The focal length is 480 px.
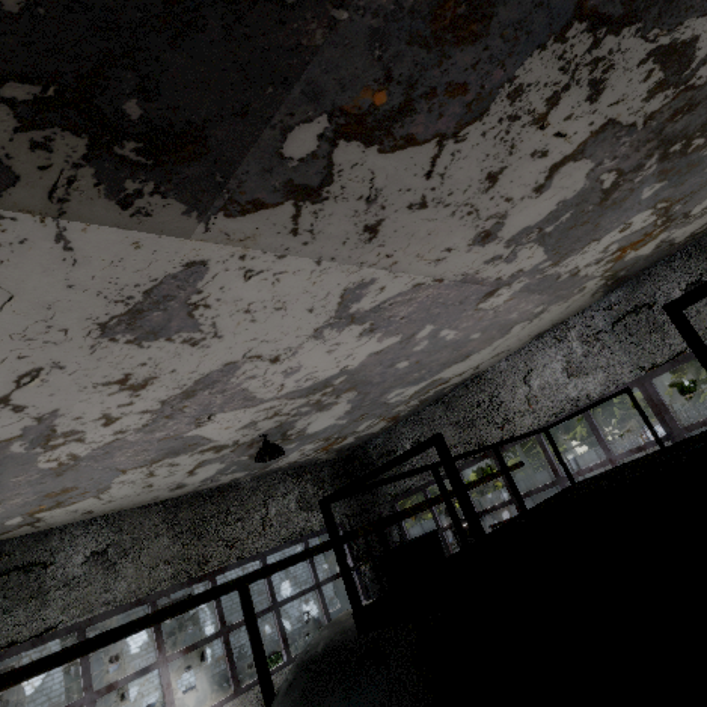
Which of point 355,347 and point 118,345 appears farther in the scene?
point 355,347

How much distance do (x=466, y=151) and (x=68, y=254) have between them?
3193 mm

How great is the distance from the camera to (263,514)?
43.3ft

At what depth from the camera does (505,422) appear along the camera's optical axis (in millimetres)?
11733

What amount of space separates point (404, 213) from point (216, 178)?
1.85 meters

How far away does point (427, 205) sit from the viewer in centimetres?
454

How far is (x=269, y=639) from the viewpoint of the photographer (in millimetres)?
35506

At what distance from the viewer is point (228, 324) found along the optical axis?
5.37 m

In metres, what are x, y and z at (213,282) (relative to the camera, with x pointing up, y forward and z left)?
(0.67, 4.54, 1.27)

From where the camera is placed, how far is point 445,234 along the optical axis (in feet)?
16.9

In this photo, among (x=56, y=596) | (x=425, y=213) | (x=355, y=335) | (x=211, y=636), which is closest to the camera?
(x=425, y=213)

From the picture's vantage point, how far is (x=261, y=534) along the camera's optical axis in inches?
509

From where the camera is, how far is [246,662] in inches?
1172

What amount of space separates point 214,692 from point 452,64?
109ft

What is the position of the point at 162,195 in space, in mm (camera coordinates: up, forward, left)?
(1101, 3377, 1300)

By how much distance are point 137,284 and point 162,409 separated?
3.09m

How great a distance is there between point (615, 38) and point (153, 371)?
18.2ft

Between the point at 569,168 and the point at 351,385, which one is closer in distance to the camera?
the point at 569,168

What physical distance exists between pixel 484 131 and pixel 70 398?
5.12 metres

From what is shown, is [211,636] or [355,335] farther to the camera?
[211,636]

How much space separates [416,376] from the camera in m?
10.2

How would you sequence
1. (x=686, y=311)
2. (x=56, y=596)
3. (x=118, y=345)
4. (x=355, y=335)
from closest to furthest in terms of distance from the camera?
(x=118, y=345), (x=355, y=335), (x=686, y=311), (x=56, y=596)

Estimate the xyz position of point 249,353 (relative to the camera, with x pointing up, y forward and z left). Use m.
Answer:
(0.03, 6.23, 1.28)
